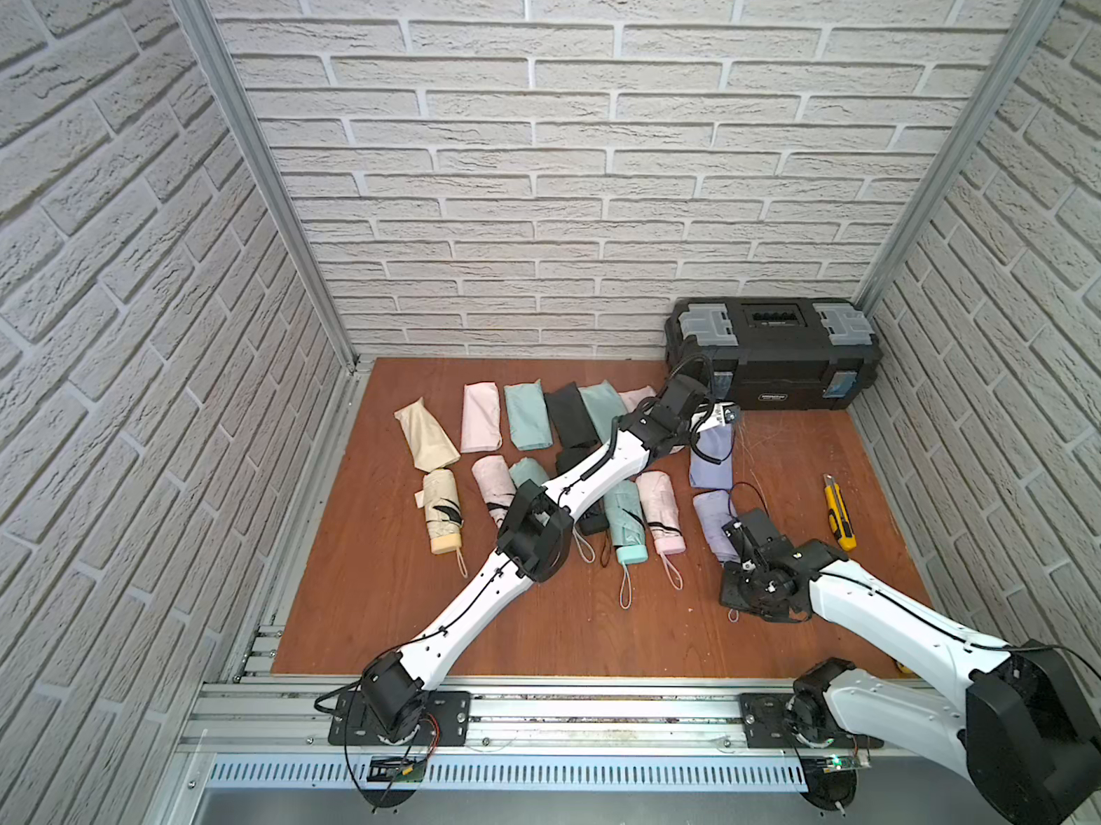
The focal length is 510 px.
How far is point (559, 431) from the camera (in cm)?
108.3
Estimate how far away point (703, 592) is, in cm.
88.2
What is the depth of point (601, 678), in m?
0.807
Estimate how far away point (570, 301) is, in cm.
115.6
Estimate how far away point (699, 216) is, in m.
0.995
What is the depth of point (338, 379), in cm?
123.2
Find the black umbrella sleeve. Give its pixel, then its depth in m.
(571, 421), 1.098 m
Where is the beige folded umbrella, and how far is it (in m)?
(438, 498), 0.947 m
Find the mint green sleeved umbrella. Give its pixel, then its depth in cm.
(526, 411), 111.7 cm
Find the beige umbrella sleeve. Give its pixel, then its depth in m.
(429, 446), 1.040 m
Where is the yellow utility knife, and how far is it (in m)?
(838, 516), 0.955 m
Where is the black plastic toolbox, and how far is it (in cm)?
(799, 353), 102.0 cm
